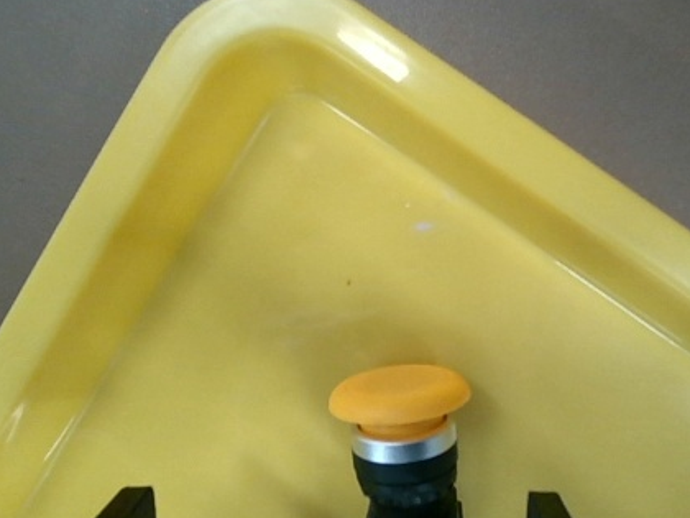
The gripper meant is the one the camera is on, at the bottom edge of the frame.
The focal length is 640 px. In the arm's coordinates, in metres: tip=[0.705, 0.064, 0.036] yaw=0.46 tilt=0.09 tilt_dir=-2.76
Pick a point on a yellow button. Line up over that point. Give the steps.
Yellow button: at (396, 402)
Going straight down, the gripper lands at: (352, 486)
Gap right in the image ≈ 0.012 m
Gap up in the image ≈ 0.025 m
Image right, in the arm's axes = (cos(yaw), sin(yaw)) = (cos(0.46), sin(0.46)) = (0.896, 0.444)
Image up, in the arm's axes = (-sin(yaw), cos(yaw)) = (-0.444, 0.896)
Move = gap right × image right + gap up × image up = 0.012 × (0.896, 0.444) + 0.025 × (-0.444, 0.896) = (0.000, 0.028) m
New position = tip + move = (0.705, 0.064) + (0.000, 0.028) = (0.705, 0.092) m
Distance to move = √(0.000² + 0.028²) = 0.028 m
Lined up to begin with (within 0.02 m)? 0.028 ≥ 0.02, so no
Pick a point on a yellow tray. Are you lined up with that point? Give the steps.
Yellow tray: at (306, 209)
Going straight down, the gripper lands at: (352, 486)
Gap right in the image ≈ -0.016 m
Gap up in the image ≈ 0.075 m
Image right, in the arm's axes = (cos(yaw), sin(yaw)) = (cos(0.46), sin(0.46)) = (0.896, 0.444)
Image up, in the arm's axes = (-sin(yaw), cos(yaw)) = (-0.444, 0.896)
Move = gap right × image right + gap up × image up = -0.016 × (0.896, 0.444) + 0.075 × (-0.444, 0.896) = (-0.048, 0.060) m
New position = tip + move = (0.705, 0.064) + (-0.048, 0.060) = (0.657, 0.124) m
Distance to move = √((-0.048)² + 0.060²) = 0.077 m
Lined up (within 0.02 m)? 0.077 ≥ 0.02, so no
